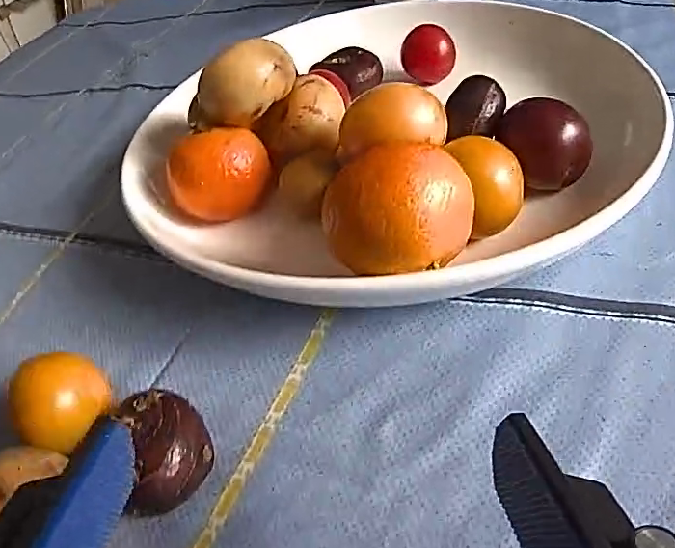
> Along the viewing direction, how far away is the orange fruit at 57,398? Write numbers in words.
Seven inches.
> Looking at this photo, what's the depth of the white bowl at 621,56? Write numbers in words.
Ten inches.
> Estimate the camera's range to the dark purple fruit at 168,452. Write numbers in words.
Six inches.
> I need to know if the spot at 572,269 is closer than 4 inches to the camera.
No.
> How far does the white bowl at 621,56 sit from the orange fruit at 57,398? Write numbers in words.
Eleven inches.
